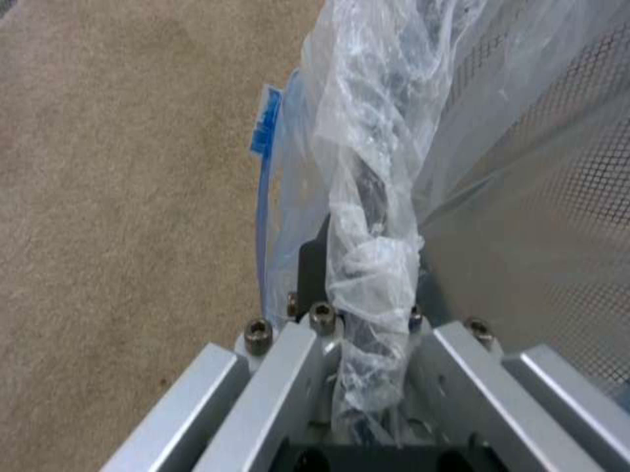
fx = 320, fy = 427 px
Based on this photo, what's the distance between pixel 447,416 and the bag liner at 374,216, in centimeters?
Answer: distance from pixel 447,416 to the bag liner at 374,216 is roughly 4.8 centimeters
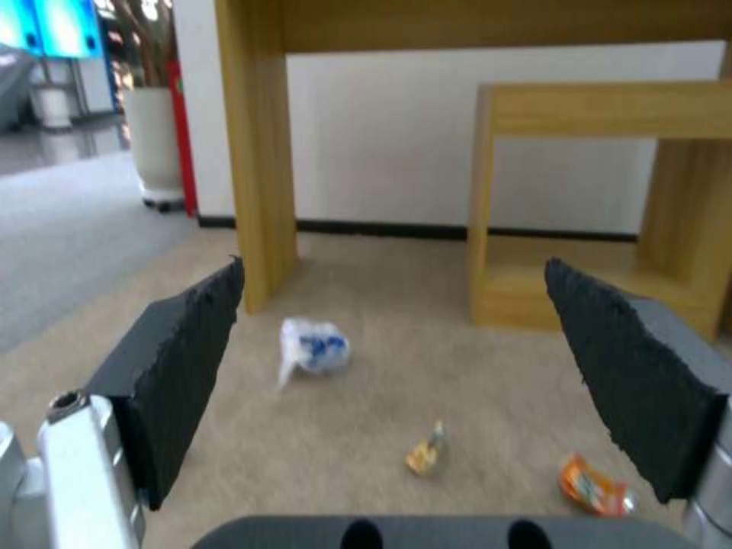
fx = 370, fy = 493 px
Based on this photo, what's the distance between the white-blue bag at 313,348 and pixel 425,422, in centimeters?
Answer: distance from the white-blue bag at 313,348 to pixel 425,422 is roughly 27.4 centimeters
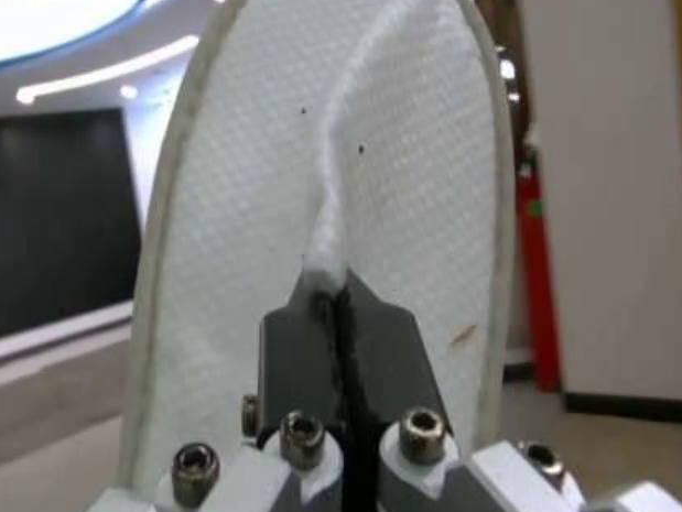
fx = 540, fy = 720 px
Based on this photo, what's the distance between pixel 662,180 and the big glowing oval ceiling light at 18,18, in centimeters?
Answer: distance from pixel 662,180 to the big glowing oval ceiling light at 18,18 is roughly 533.3 centimeters
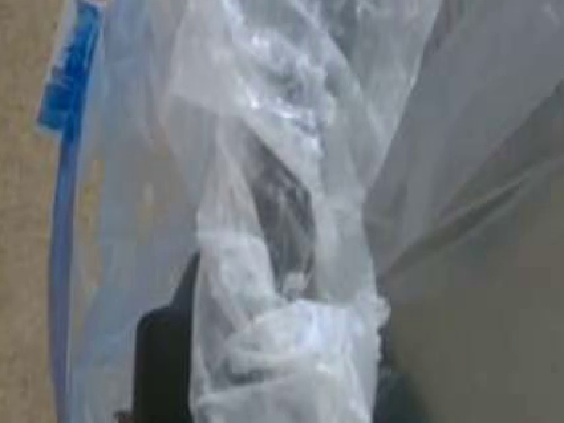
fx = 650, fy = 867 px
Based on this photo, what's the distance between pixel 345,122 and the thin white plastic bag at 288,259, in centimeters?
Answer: distance from pixel 345,122 to the thin white plastic bag at 288,259 is roughly 2.0 centimeters
